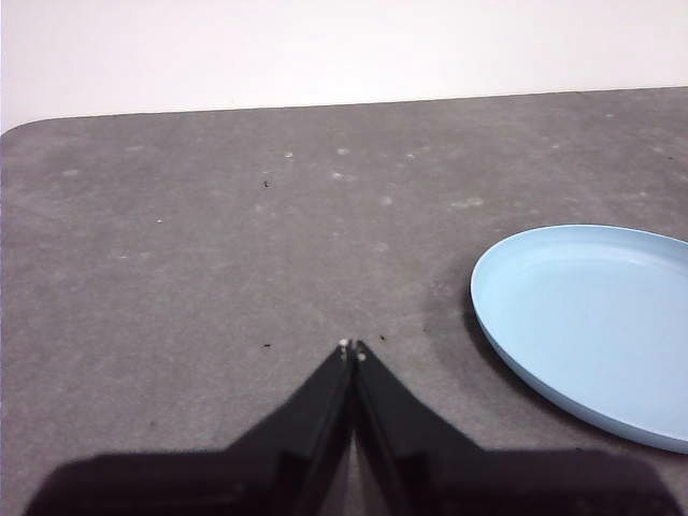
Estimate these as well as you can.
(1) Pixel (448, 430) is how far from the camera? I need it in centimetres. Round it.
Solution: 9 cm
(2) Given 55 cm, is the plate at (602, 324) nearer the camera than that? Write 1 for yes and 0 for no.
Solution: 1
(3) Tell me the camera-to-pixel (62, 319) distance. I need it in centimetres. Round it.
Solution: 33 cm
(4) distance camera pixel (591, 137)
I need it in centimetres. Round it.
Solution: 63 cm
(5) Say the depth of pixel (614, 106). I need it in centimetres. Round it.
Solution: 73 cm
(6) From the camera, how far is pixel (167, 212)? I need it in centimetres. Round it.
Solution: 46 cm
